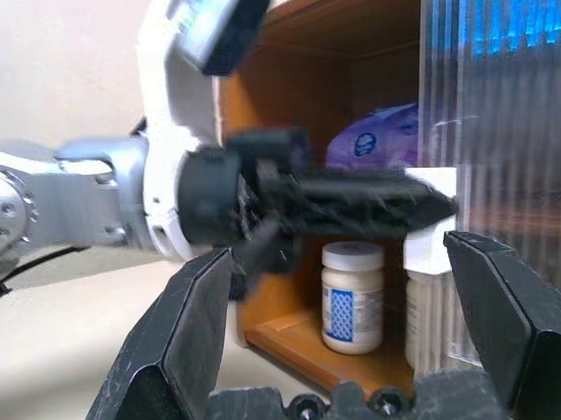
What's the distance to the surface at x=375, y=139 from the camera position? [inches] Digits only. 13.0
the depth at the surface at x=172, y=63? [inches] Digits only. 6.2
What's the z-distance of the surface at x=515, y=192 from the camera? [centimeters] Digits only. 19.7
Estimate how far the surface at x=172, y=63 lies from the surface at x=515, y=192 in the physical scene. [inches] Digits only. 6.7
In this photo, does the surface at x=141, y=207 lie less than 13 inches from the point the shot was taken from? yes
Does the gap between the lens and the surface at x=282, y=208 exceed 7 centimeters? yes
